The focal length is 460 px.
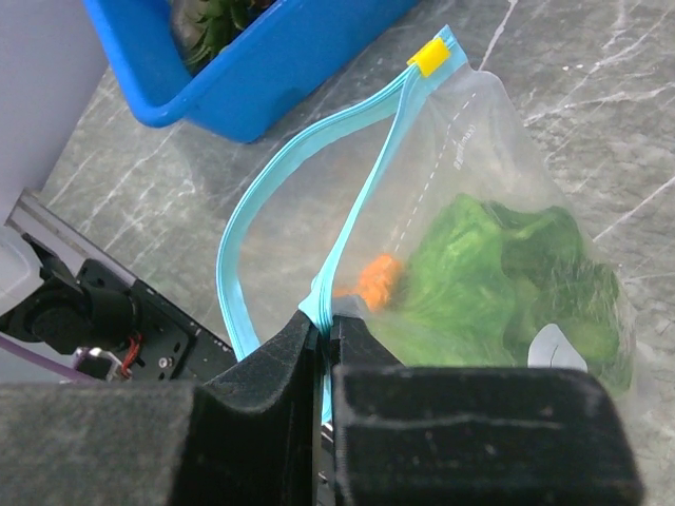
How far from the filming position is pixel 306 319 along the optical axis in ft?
0.383

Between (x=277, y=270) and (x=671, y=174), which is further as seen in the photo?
(x=277, y=270)

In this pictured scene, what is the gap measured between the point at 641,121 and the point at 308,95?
30.8cm

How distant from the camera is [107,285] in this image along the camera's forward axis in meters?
0.534

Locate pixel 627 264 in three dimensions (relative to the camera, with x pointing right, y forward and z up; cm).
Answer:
(21.3, 32.9, -0.8)

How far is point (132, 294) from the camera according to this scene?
1.678 feet

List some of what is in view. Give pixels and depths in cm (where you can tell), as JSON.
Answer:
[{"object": "zipper", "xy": [430, 57], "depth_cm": 17.2}, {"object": "zip-top bag", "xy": [484, 137]}]

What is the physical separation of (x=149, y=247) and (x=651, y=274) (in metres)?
0.493

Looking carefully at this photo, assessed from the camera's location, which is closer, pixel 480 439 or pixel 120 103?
pixel 480 439

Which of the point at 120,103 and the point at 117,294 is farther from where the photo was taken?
the point at 120,103

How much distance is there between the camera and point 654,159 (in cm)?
33.6

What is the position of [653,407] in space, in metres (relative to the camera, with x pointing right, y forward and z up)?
(0.215, 0.304, -0.105)

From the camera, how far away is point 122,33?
1.501ft

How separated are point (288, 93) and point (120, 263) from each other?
28.6 cm

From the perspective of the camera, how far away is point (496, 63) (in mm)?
405

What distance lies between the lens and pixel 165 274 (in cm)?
51.5

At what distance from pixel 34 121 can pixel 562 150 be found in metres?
0.656

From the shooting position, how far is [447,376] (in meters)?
0.034
